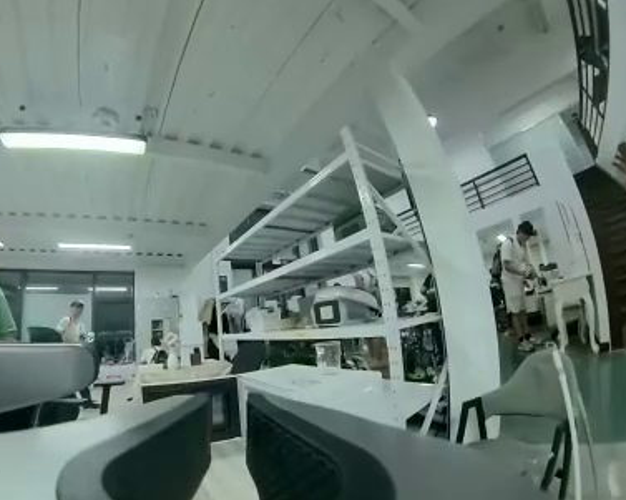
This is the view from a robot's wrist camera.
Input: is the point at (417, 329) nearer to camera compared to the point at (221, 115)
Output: no
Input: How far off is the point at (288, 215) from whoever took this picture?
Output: 6.1 ft
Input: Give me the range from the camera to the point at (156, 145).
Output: 6.3 ft
